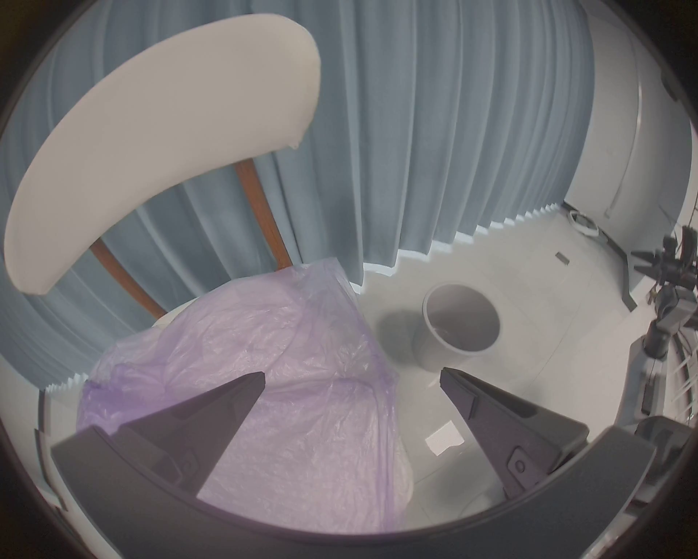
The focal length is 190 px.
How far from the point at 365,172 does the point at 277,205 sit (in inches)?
12.63

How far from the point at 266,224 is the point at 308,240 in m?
0.290

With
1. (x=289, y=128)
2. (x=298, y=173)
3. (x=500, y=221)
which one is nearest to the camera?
(x=289, y=128)

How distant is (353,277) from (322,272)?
20.73 inches

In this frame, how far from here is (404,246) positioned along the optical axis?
0.900m

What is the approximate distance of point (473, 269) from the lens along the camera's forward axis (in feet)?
2.776

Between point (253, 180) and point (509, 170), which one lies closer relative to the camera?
point (253, 180)

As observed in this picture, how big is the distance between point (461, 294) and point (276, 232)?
21.50 inches

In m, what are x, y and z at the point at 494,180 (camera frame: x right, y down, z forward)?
(0.701, -0.482, 0.703)

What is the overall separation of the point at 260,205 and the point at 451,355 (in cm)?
52.2

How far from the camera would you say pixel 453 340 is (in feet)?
2.012

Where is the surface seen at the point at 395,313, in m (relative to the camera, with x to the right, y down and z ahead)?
(0.183, 0.134, 0.731)

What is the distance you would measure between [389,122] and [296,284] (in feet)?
1.687

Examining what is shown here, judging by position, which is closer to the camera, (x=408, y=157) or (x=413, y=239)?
(x=408, y=157)

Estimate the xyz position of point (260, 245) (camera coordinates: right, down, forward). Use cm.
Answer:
(-29.9, -11.7, 58.4)

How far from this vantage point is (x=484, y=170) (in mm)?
685

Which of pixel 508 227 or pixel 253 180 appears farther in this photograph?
pixel 508 227

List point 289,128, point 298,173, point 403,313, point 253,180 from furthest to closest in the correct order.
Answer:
1. point 403,313
2. point 298,173
3. point 253,180
4. point 289,128

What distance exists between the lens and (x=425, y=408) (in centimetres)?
49.4

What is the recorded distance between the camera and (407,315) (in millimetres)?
720

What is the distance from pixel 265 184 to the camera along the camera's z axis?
41.0 centimetres

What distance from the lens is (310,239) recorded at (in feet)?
1.931

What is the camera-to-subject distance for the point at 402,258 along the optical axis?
0.925 m
